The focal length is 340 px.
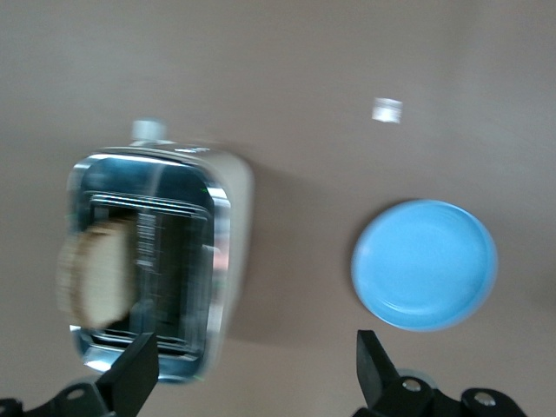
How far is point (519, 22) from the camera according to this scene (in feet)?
1.408

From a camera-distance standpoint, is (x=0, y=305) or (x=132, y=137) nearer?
(x=132, y=137)

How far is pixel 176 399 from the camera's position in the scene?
22.62 inches

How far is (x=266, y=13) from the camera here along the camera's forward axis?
17.22 inches

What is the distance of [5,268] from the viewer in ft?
1.740

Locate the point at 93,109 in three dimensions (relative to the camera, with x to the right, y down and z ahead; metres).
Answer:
(-0.265, -0.146, 0.472)

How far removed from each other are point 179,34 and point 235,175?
220 millimetres

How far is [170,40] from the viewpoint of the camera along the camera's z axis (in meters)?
0.449

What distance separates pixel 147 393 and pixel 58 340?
21.52 inches

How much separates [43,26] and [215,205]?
0.381 metres

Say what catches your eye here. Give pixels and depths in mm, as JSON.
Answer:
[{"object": "toaster", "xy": [227, 218], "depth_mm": 322}, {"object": "blue plate", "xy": [425, 265], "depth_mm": 498}]

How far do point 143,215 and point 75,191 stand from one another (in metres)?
0.070

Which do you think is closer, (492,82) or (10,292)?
(492,82)

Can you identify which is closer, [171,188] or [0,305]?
[171,188]

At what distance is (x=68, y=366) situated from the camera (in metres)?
0.567

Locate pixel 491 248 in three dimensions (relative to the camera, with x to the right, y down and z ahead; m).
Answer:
(0.297, 0.050, 0.472)

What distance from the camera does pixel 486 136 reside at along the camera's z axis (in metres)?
0.461

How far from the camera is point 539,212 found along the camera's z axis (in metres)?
0.482
